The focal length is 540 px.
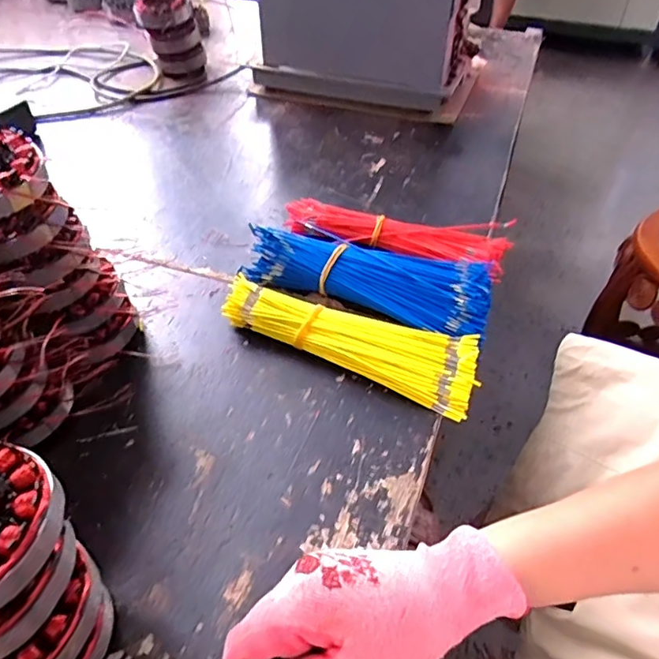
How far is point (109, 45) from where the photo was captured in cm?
102.6

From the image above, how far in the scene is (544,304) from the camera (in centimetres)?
133.6

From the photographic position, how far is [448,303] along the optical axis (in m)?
0.499

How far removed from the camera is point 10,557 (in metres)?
0.252

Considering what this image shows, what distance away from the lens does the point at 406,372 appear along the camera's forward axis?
45.8 centimetres

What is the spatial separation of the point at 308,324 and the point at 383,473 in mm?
150

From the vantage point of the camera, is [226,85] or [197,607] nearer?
[197,607]

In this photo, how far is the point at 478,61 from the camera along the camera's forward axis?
0.990 meters

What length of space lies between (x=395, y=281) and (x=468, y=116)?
0.466m

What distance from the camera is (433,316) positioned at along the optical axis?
501mm

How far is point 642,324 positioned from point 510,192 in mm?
517

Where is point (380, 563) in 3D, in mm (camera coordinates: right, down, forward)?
(26, 120, 279)

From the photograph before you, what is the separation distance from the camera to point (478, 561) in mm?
270

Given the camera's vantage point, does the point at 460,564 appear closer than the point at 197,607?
Yes

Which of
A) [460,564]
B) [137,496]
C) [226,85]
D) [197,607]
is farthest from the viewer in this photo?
[226,85]

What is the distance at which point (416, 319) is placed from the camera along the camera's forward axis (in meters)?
0.504

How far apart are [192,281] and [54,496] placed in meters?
0.317

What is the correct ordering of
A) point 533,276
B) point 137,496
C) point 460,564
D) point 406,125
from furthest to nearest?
point 533,276 → point 406,125 → point 137,496 → point 460,564

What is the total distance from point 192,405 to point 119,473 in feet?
0.255

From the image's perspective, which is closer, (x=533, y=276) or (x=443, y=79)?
(x=443, y=79)

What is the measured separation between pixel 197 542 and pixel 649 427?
1.195 ft

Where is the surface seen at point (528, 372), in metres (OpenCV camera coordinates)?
(0.434, 0.094, 1.167)

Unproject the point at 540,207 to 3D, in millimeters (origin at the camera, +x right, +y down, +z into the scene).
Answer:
(587, -340, 1486)
